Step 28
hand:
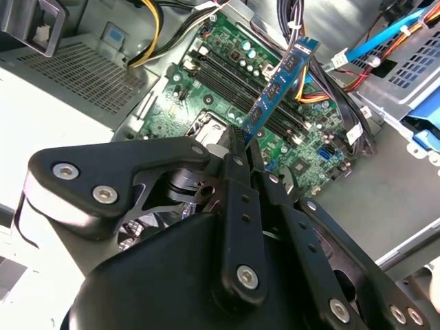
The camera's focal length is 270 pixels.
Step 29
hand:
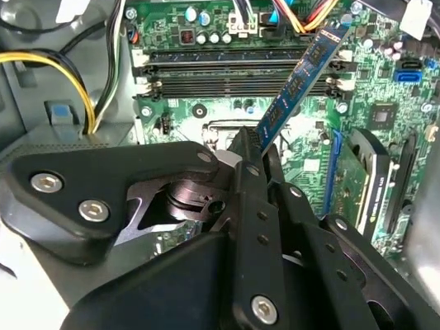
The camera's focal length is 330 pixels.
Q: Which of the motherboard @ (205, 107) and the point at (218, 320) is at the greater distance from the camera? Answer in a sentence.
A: Between the motherboard @ (205, 107) and the point at (218, 320), the greater distance from the camera belongs to the motherboard @ (205, 107).
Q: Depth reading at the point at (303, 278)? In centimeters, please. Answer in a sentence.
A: From the viewpoint of this photo, the point at (303, 278) is 8.9 centimeters away.
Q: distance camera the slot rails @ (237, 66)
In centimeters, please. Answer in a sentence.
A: The camera sees the slot rails @ (237, 66) at a depth of 24.2 centimeters.
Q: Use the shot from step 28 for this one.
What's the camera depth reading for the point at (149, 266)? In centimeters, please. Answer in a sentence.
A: From the look of it, the point at (149, 266) is 6.4 centimeters from the camera.
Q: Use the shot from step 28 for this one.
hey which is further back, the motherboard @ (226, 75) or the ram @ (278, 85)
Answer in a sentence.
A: Comparing the motherboard @ (226, 75) with the ram @ (278, 85), the object at greater depth is the motherboard.
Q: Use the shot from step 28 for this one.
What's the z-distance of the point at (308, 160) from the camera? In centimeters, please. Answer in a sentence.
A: The camera is separated from the point at (308, 160) by 35.2 centimeters.
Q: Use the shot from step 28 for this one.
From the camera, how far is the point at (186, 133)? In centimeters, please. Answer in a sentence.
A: From the look of it, the point at (186, 133) is 33.3 centimeters from the camera.
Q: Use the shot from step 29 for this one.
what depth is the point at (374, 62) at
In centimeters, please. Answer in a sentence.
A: Looking through the camera, the point at (374, 62) is about 24.0 centimeters away.
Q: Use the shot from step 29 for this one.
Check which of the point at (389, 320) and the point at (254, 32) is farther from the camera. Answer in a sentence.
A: Of the point at (389, 320) and the point at (254, 32), the one farther from the camera is the point at (254, 32).
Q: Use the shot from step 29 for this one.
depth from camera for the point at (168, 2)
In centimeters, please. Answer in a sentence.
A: From the look of it, the point at (168, 2) is 22.9 centimeters from the camera.
